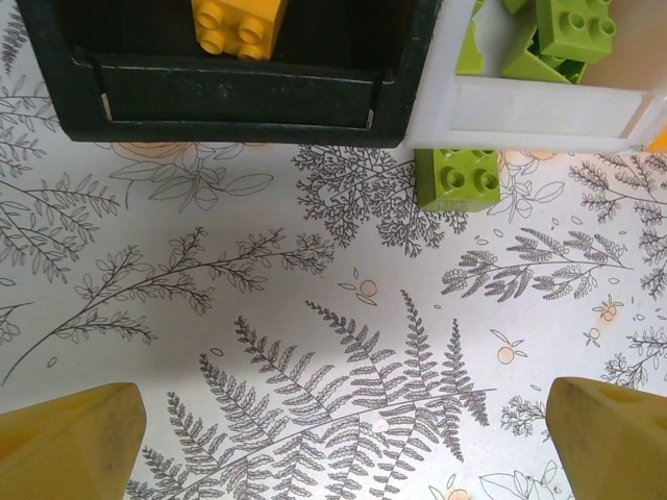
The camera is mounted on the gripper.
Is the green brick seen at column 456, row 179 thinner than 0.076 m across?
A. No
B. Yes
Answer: B. Yes
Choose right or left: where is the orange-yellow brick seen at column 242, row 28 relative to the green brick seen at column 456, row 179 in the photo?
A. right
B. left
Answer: B. left
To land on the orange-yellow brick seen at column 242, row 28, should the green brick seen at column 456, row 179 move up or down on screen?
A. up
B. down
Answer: A. up
